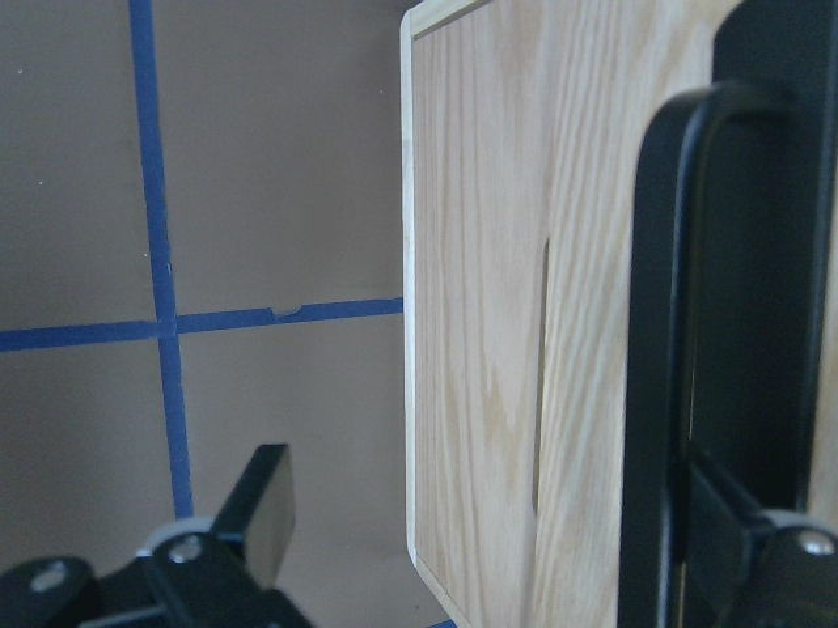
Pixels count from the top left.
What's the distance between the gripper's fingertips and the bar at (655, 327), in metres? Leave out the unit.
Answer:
0.060
